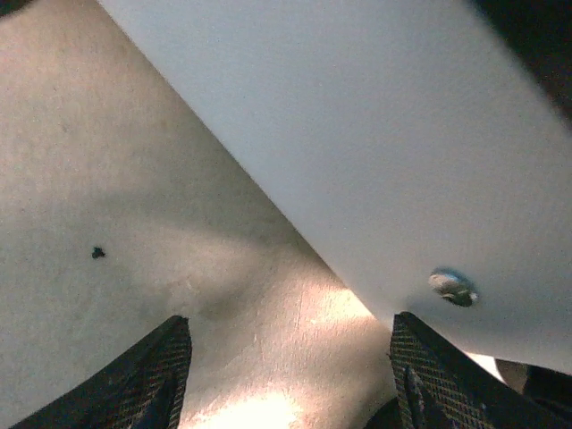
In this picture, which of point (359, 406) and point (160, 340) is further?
point (359, 406)

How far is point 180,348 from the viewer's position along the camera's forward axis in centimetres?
9.4

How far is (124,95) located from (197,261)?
0.061 metres

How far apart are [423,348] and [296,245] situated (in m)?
0.065

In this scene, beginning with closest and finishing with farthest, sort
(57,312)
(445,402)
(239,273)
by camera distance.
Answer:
(445,402), (57,312), (239,273)

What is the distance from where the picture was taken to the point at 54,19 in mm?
111

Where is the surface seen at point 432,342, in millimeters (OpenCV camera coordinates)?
(31, 27, 75)

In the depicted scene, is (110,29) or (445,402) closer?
(445,402)

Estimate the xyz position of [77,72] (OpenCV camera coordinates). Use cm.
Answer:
(-6.8, -4.6, 11.1)

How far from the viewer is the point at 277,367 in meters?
0.123

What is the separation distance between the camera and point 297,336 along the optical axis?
0.128 m

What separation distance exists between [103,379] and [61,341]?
0.051 m

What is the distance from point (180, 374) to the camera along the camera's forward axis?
0.093m

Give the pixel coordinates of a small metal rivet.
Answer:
(453,286)

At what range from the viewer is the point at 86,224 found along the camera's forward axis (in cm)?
10.6

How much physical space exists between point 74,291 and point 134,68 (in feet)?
0.248

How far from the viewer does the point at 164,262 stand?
4.47 inches

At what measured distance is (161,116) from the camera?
120mm
